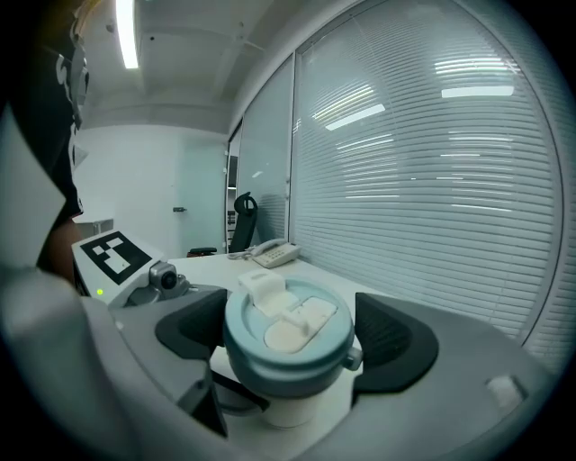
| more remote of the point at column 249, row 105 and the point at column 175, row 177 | the point at column 175, row 177 |
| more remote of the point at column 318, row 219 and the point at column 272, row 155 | the point at column 272, row 155 |
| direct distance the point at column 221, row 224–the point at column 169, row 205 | 3.3 ft |
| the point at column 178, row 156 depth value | 6.0 ft |
